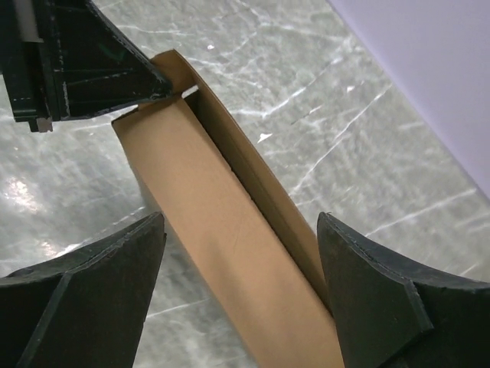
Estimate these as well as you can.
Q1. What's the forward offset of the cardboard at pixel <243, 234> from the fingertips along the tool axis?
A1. 3.2 centimetres

